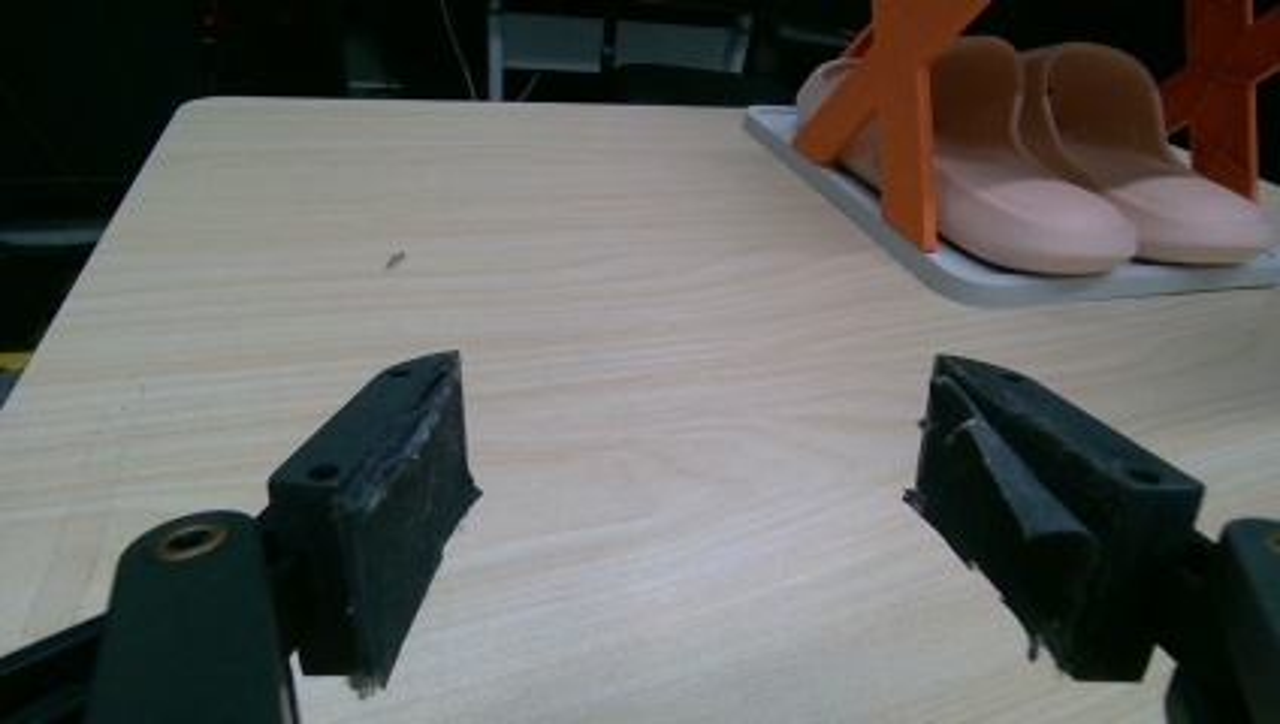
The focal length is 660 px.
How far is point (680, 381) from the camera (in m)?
0.237
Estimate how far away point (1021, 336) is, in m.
0.293
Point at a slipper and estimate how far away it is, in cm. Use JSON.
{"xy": [1091, 125], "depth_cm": 38.6}
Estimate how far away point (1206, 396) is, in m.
0.271
